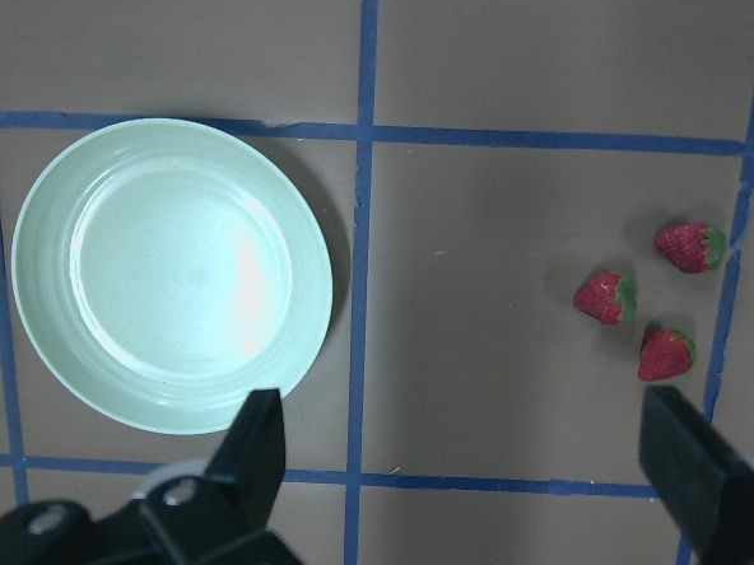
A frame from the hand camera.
Operator: Say whether the arm needs to shift left or right to align with the sharp strawberry seen at x=669, y=351.
Robot: Right
Operator: Give the along-axis distance from the fingertip plane to the sharp strawberry seen at x=669, y=351. Roughly is fine.
Robot: 201 mm
